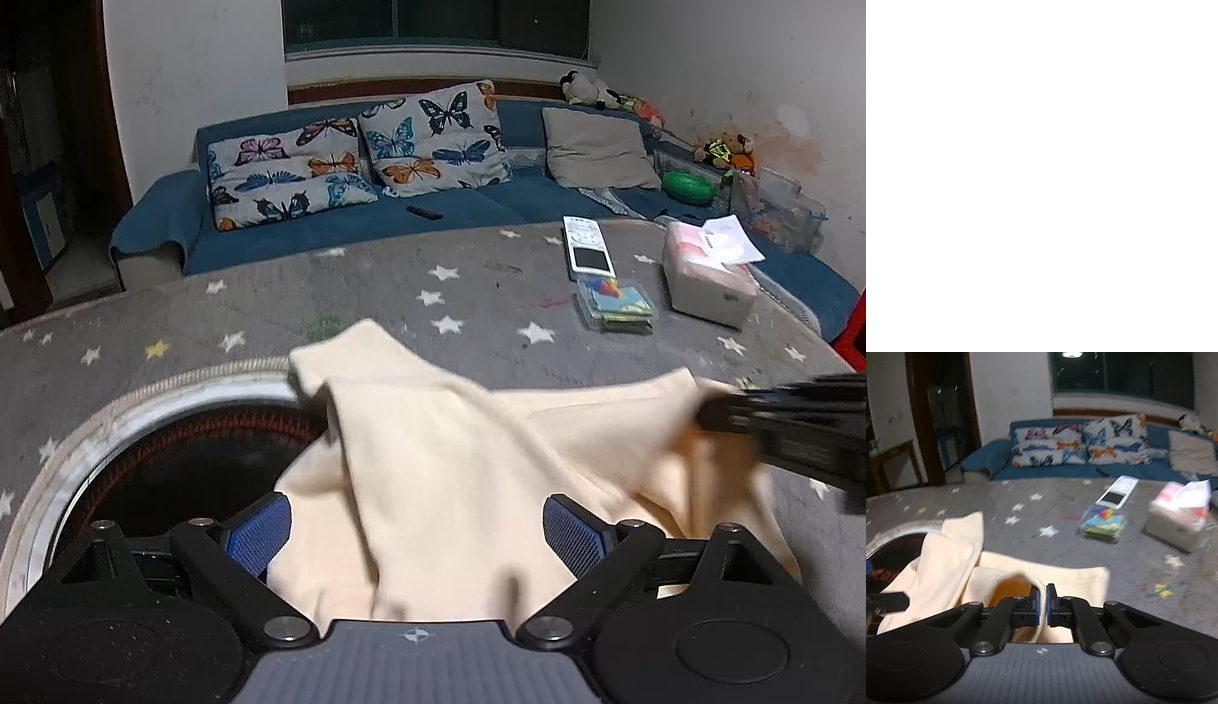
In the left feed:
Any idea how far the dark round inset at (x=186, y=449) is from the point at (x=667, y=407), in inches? 11.3 inches
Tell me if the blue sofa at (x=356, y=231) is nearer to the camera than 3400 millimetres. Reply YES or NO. YES
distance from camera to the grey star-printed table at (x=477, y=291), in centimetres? 40.8 centimetres
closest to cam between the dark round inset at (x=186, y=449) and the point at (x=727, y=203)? the dark round inset at (x=186, y=449)
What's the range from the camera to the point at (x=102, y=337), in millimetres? 360 millimetres
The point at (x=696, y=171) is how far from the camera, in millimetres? 1851 millimetres
